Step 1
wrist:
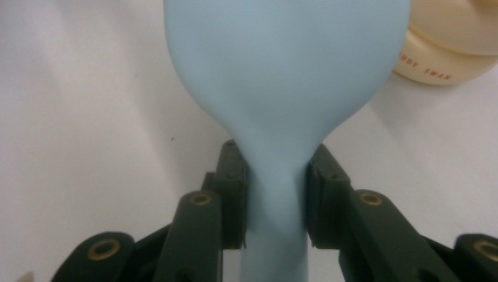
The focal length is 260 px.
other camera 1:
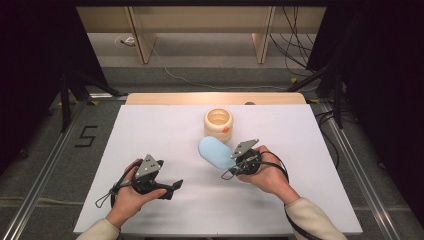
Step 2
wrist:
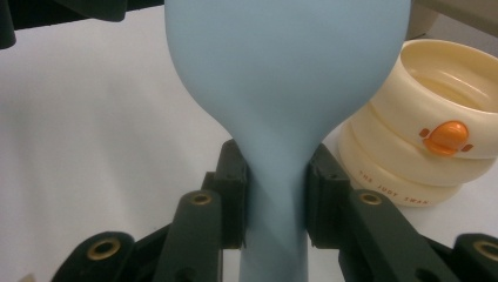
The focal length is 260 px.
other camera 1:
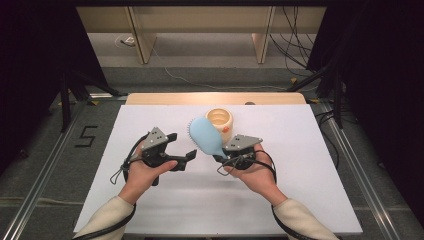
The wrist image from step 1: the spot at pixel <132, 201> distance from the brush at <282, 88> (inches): 4.7
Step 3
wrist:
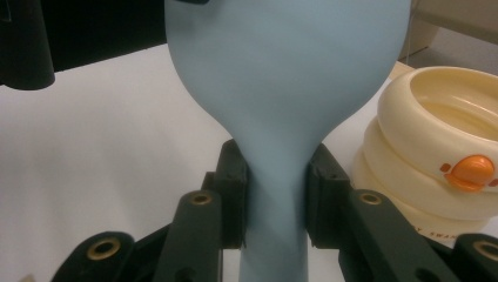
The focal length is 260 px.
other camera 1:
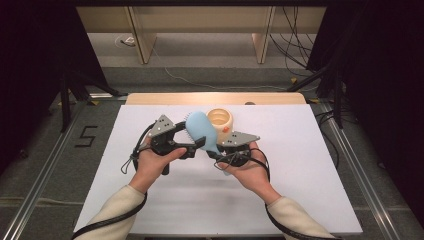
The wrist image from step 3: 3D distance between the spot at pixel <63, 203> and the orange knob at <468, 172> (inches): 11.6
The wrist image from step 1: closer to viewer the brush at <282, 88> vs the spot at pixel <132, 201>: brush at <282, 88>
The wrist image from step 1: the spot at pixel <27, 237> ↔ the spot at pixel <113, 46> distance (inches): 4.9
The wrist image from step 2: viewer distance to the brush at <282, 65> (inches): 2.4
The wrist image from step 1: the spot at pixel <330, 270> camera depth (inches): 5.5
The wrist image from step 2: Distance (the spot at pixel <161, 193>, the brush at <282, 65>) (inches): 7.0
